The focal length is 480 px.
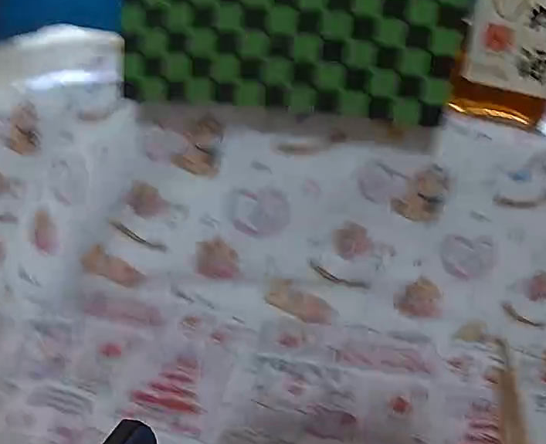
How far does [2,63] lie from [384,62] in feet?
0.877

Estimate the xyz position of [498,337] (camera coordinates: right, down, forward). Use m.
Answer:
(0.156, 0.078, 0.295)

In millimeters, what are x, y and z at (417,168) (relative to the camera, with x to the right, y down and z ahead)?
(81, -31, 260)

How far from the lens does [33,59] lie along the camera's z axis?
0.307m

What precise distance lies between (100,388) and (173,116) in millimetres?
158

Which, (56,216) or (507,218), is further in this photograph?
(56,216)

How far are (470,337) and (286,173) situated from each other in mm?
168

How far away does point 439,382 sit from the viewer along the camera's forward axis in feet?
0.852

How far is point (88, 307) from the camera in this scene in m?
0.315

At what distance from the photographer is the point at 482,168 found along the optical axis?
0.253m

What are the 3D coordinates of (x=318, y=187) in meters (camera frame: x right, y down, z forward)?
(0.026, -0.020, 0.272)

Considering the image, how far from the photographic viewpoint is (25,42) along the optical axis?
303 millimetres

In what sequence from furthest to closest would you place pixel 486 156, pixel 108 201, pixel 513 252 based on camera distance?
1. pixel 108 201
2. pixel 513 252
3. pixel 486 156

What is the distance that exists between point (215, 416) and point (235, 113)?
16.4 cm

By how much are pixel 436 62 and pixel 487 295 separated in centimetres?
15.8

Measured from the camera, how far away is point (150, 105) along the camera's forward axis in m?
0.266

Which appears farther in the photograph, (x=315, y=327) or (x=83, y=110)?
(x=315, y=327)

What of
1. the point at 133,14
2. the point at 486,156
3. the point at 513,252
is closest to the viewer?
the point at 133,14

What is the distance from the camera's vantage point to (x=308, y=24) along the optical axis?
0.217 metres

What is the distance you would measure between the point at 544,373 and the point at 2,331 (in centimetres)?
38.6

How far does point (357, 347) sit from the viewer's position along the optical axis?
0.289 meters

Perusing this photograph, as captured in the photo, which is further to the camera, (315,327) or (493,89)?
(315,327)

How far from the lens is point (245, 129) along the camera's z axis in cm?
26.5
